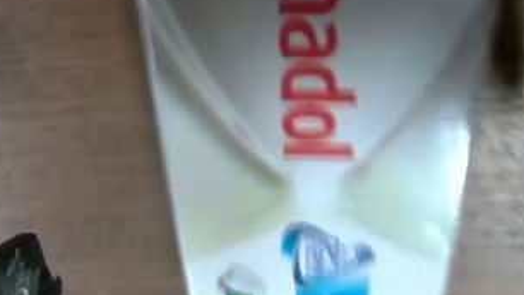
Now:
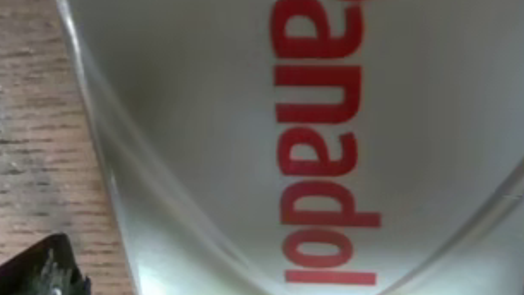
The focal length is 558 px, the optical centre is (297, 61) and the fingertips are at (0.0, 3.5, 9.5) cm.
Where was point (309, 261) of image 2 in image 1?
[302, 135]
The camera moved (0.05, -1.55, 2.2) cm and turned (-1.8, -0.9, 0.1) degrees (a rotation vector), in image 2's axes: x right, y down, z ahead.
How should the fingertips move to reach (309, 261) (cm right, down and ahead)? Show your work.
Same point in image 1: (302, 135)
Lens distortion: small
With the camera's turn undone = (302, 135) rotated by (1.8, 0.9, -0.1) degrees = (311, 117)
Shift in y = 117 - 261 = -144 px
Pixels from centre = 117 - 61 = 56 px
Depth = (focal length · move down - pixels from centre · move ahead) / shift = (558 · (-1.55) - 56 · 2.2) / (-144) = (-864.9 - 123.2) / (-144) = -988.1 / (-144) = 6.9 cm
Right of the camera = (x - centre x) · depth / focal length = (309 - 297) · 6.9 / 558 = 0.1 cm
Down from the camera = (y - centre y) · depth / focal length = (261 - 61) · 6.9 / 558 = 2.5 cm
From the fingertips = (right, down, depth) - fingertips = (0.1, 2.5, 6.9) - (0.0, 3.5, 9.5) = (0.1, -1.0, -2.6) cm
If I closed now, would that point be between the fingertips? no
